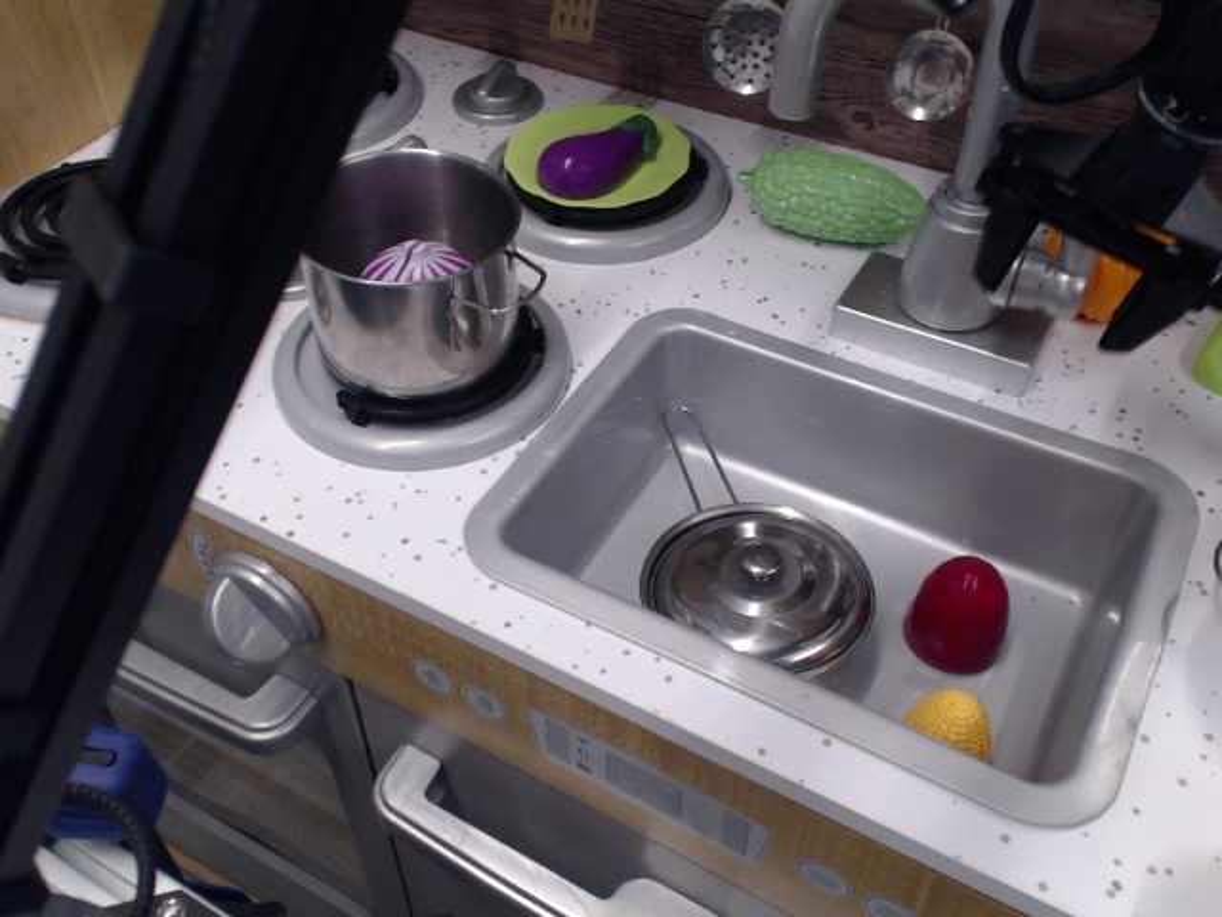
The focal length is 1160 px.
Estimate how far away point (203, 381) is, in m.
0.163
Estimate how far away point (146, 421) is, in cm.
16.0
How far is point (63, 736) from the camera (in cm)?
18.3
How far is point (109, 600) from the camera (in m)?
0.174
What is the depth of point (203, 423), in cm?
16.7
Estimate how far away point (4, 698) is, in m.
0.171
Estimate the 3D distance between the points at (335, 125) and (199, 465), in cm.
5.4
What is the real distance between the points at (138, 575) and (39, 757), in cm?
3.5
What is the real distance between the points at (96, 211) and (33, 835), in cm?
10.4
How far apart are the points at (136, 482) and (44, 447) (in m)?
0.013
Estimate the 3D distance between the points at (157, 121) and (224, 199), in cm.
1.3
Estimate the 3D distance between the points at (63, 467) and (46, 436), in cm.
0.7
